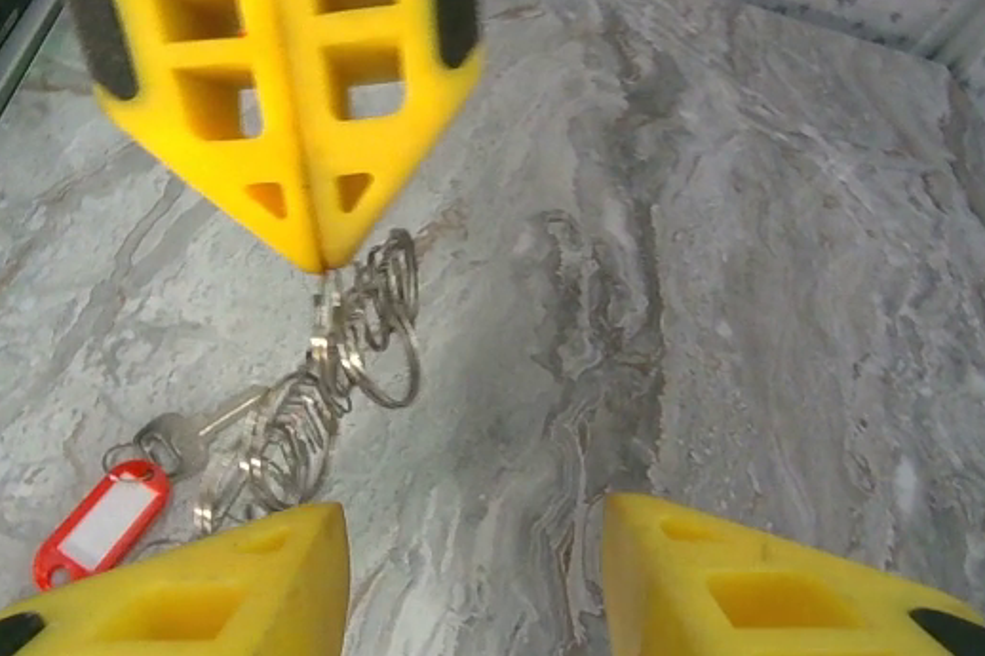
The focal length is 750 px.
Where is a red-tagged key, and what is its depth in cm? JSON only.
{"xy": [105, 523], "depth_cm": 24.4}
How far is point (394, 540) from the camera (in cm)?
27.3
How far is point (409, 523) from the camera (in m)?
0.279
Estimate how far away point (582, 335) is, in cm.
36.0
